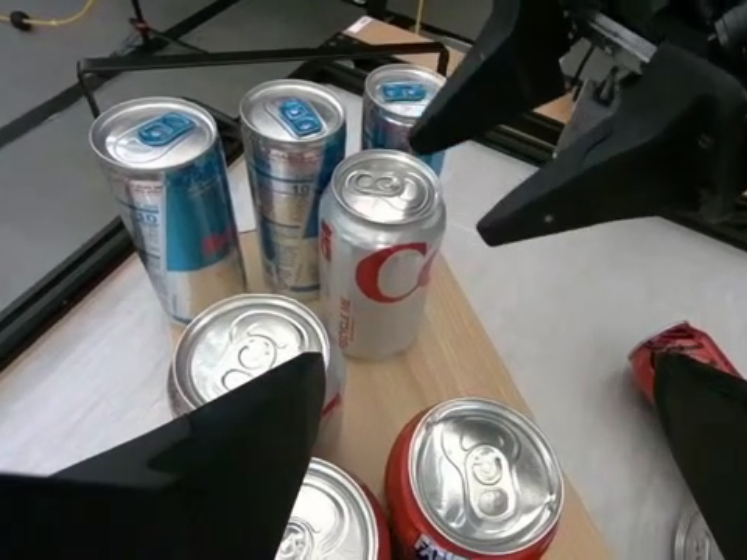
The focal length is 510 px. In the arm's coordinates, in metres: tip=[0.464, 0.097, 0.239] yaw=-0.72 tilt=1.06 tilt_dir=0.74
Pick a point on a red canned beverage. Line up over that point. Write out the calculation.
Red canned beverage: at (473, 473)
Going straight down, the gripper lands at: (426, 485)
Offset right in the picture ≈ 0.016 m
Offset up in the picture ≈ 0.005 m
Picture right, in the arm's axes = (cos(yaw), sin(yaw)) = (cos(-0.72), sin(-0.72)) = (0.752, -0.659)
Picture up, in the arm's axes = (-sin(yaw), cos(yaw)) = (0.659, 0.752)
Move = offset right · picture right + offset up · picture up = 0.016 · (0.752, -0.659) + 0.005 · (0.659, 0.752) = (0.015, -0.007) m
Goal = tip + move = (0.464, 0.097) + (0.015, -0.007) = (0.479, 0.090) m
Length of the move = √(0.015² + (-0.007)²) = 0.017 m
Already lined up (within 0.02 m)? 0.017 < 0.02, so yes
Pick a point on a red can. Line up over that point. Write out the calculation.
Red can: at (680, 339)
Going straight down, the gripper lands at: (426, 485)
Offset right in the picture ≈ 0.197 m
Offset up in the picture ≈ 0.146 m
Picture right, in the arm's axes = (cos(yaw), sin(yaw)) = (cos(-0.72), sin(-0.72)) = (0.752, -0.659)
Picture up, in the arm's axes = (-sin(yaw), cos(yaw)) = (0.659, 0.752)
Move = offset right · picture right + offset up · picture up = 0.197 · (0.752, -0.659) + 0.146 · (0.659, 0.752) = (0.244, -0.020) m
Goal = tip + move = (0.464, 0.097) + (0.244, -0.020) = (0.708, 0.077) m
Length of the move = √(0.244² + (-0.020)²) = 0.245 m
Already lined up (within 0.02 m)? 0.245 ≥ 0.02, so no
